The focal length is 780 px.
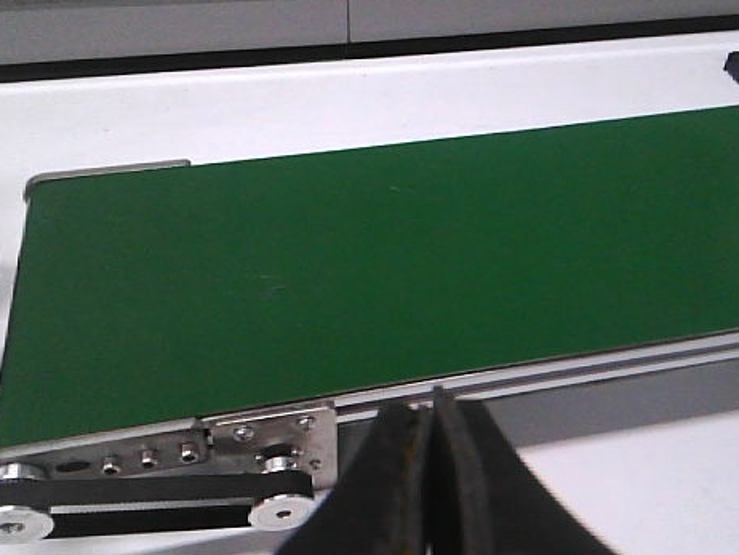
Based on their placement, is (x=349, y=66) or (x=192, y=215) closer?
(x=192, y=215)

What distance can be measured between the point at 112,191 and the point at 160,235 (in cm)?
4.1

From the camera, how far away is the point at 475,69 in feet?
1.897

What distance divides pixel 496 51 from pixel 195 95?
224mm

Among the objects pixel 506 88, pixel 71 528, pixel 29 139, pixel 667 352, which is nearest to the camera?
pixel 71 528

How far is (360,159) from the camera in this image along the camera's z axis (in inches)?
16.13

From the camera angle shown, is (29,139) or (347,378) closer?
(347,378)

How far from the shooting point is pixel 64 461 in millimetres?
305

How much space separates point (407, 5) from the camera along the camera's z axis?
0.562 meters

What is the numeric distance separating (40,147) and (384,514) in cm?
49.6

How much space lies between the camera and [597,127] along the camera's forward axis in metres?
0.425

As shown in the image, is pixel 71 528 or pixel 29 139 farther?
pixel 29 139

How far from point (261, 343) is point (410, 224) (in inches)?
3.74

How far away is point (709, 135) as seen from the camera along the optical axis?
42.0 centimetres

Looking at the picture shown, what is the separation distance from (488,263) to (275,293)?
0.098 m

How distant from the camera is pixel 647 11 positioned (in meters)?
0.597

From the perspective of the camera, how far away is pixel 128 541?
1.153 feet

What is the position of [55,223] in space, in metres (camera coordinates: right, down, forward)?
(-0.146, -0.026, 0.382)

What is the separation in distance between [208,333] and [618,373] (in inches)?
6.98

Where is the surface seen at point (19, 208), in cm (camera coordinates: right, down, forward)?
(-20.7, -4.1, 48.6)

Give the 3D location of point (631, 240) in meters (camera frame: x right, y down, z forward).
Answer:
(0.126, -0.018, 0.369)

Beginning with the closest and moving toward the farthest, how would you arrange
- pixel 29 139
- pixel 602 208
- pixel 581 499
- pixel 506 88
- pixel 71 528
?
pixel 71 528 → pixel 581 499 → pixel 602 208 → pixel 29 139 → pixel 506 88

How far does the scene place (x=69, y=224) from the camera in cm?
38.1
